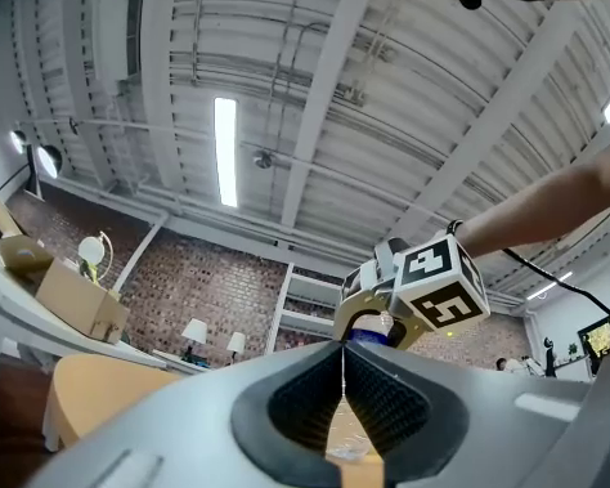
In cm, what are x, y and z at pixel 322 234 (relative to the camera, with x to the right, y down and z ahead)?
(28.9, -15.3, 326.3)

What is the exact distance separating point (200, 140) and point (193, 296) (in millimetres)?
2019

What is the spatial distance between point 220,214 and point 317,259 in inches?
63.66

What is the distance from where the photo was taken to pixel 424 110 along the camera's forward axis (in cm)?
146.9

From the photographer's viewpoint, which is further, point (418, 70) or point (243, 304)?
point (243, 304)

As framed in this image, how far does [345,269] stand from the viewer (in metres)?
3.134

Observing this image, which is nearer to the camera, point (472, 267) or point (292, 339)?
point (472, 267)

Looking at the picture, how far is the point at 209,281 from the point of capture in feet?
8.529

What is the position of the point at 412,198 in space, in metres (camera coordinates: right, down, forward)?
(1.432, -0.622, 2.319)

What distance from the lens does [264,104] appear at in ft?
6.011

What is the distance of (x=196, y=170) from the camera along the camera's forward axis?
8.813 feet

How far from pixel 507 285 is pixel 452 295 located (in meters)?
5.346

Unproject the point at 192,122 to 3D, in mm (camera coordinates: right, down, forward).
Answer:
(-1462, -1493, 2111)

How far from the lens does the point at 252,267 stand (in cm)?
286.6

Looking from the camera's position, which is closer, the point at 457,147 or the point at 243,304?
the point at 457,147

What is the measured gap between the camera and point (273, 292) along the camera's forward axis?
2.721 meters

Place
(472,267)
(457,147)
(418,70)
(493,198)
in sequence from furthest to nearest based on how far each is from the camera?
(493,198) > (457,147) > (418,70) > (472,267)

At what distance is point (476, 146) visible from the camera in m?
1.373

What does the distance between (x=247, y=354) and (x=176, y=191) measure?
2.581m

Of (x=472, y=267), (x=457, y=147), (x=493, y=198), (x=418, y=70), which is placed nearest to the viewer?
(x=472, y=267)

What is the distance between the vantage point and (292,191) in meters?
2.246

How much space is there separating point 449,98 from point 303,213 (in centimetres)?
238.1

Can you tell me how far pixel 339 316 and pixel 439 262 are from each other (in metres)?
0.140
